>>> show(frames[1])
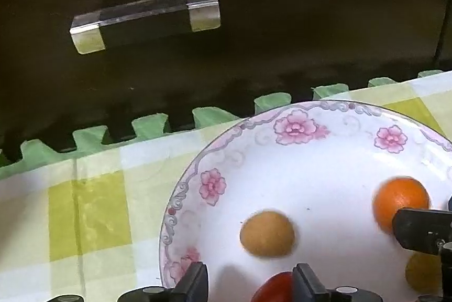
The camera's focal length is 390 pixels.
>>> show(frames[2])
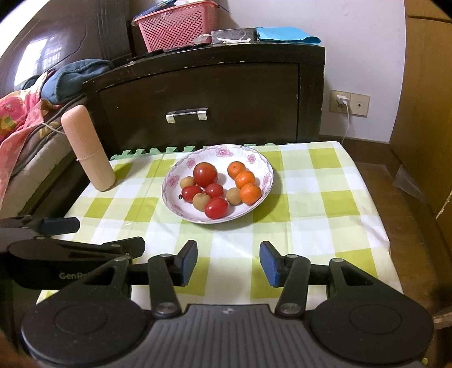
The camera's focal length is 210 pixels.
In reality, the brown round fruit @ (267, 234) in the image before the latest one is 3.0 cm wide.
